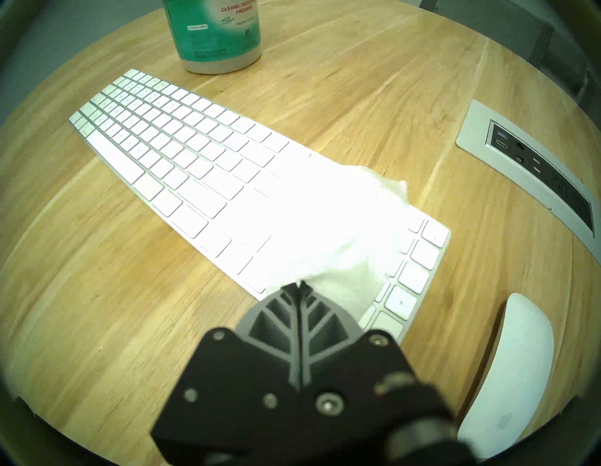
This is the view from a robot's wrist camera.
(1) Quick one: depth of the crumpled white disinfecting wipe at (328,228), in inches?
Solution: 5.5 inches.
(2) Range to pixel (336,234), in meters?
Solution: 0.137 meters.
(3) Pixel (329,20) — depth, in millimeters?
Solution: 361 millimeters.
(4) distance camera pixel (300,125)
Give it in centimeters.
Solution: 21.1 centimeters.
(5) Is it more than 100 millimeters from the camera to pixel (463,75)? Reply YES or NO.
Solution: YES.
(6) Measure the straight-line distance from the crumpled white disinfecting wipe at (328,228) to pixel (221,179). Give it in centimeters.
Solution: 9.1 centimeters.
